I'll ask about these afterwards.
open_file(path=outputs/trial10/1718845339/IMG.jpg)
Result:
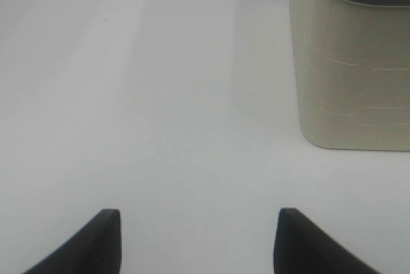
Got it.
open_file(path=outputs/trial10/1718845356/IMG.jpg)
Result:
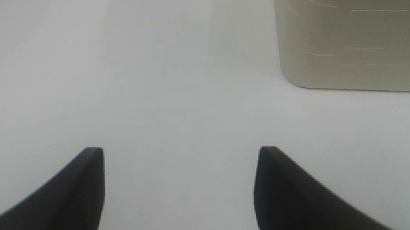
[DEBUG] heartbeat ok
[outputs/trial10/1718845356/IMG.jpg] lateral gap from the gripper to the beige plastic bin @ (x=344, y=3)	14.8 centimeters right.
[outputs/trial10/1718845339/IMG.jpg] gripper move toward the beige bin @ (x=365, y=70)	15.1 centimeters right, 1.1 centimeters up and 22.3 centimeters forward.
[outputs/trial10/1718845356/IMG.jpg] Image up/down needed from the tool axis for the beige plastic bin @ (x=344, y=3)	Up.
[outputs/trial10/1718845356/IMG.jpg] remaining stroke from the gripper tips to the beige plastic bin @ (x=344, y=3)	21.9 centimeters.
